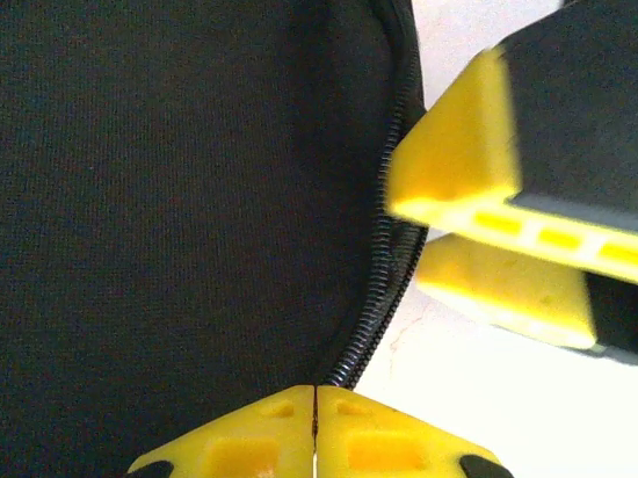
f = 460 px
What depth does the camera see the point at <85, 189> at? roughly 15.6 centimeters
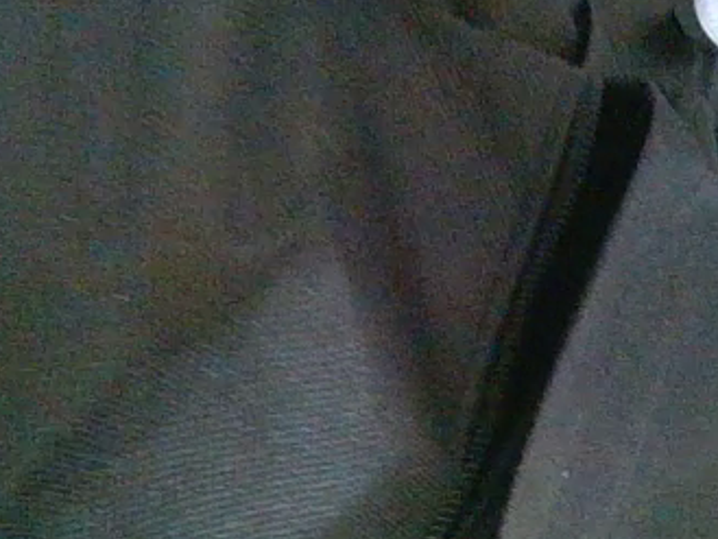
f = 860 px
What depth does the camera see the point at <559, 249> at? roughly 15.0 centimeters
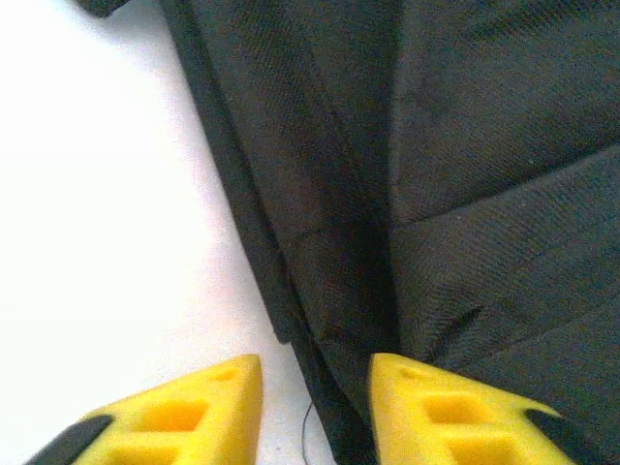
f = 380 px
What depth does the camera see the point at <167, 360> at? roughly 12.7 centimeters
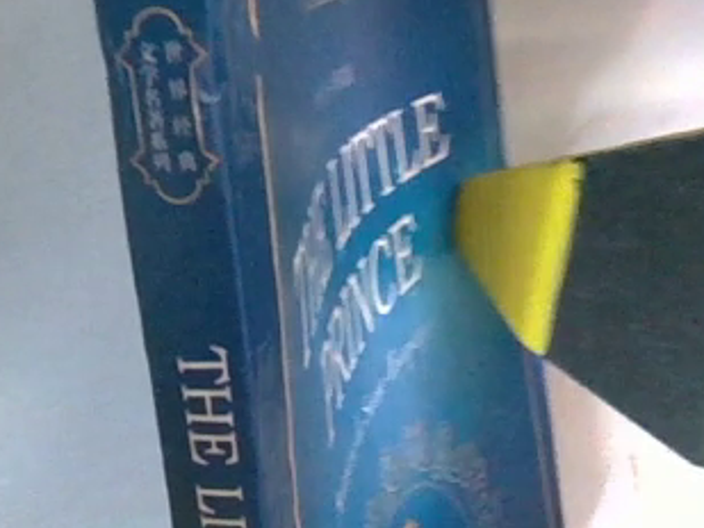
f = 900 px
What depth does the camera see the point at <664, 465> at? roughly 28.9 centimeters
